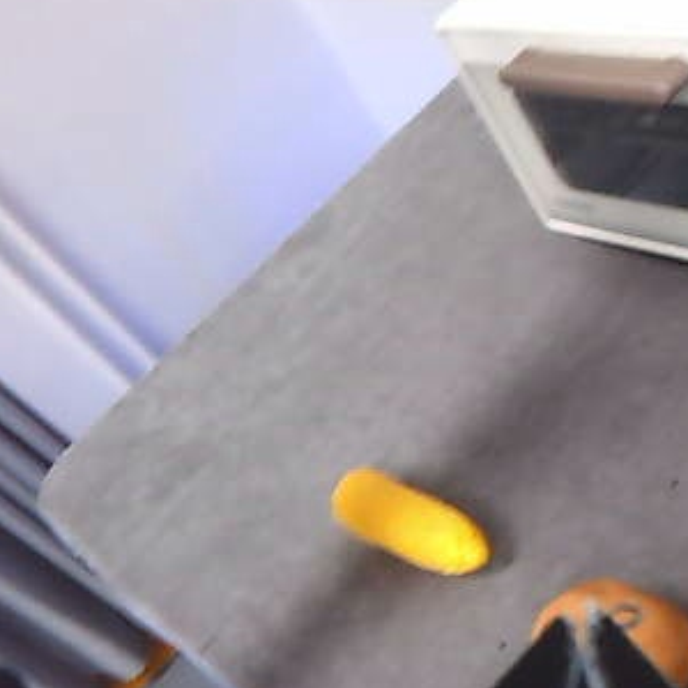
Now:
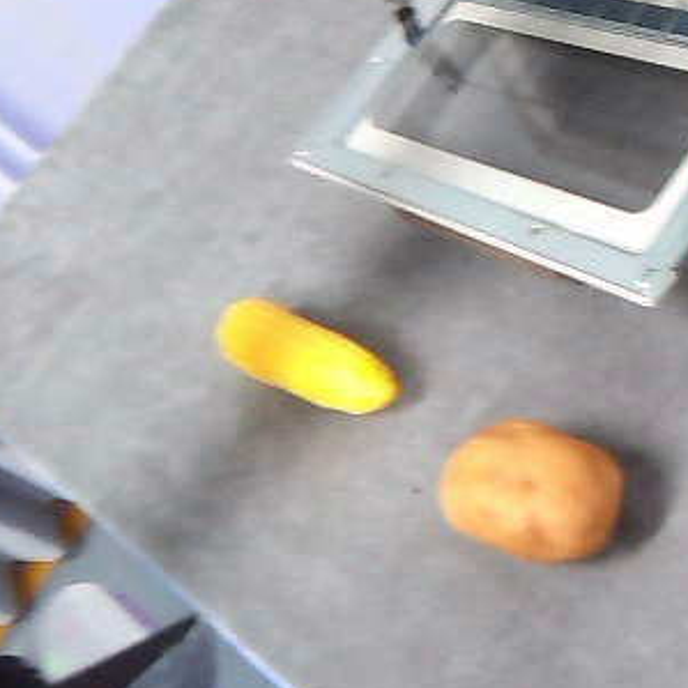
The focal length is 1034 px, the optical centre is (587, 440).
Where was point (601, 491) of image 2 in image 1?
[682, 645]
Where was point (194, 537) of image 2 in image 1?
[289, 680]
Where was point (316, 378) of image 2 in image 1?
[418, 540]
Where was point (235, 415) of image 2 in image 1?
[336, 573]
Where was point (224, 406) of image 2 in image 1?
[326, 564]
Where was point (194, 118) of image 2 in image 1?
[318, 321]
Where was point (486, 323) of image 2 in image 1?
[574, 503]
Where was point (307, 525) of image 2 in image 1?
[396, 676]
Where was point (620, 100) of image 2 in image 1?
out of view
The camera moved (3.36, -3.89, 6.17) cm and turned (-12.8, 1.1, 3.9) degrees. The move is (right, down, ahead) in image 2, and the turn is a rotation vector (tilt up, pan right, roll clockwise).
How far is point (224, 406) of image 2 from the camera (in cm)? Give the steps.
In image 1: (326, 564)
Lens distortion: small
Corrected for the turn = (326, 564) rotated by (12.8, -1.1, -3.9) degrees = (307, 350)
Disparity in x = 307 - 224 = 83 px
Pixels from centre = 307 - 587 = -280 px
Depth = (focal length × move right - pixels from centre × move ahead) / disparity = (1034 × 3.36 - (-280) × 6.17) / 83 = (3474.24 - (-1727.6)) / 83 = 5201.84 / 83 = 62.7 cm
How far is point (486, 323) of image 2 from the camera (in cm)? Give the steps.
In image 1: (574, 503)
Lens distortion: small
Corrected for the turn = (574, 503) rotated by (12.8, -1.1, -3.9) degrees = (550, 272)
Disparity in x = 550 - 486 = 64 px
Pixels from centre = 550 - 587 = -37 px
Depth = (focal length × move right - pixels from centre × move ahead) / disparity = (1034 × 3.36 - (-37) × 6.17) / 64 = (3474.24 - (-228.29)) / 64 = 3702.53 / 64 = 57.9 cm
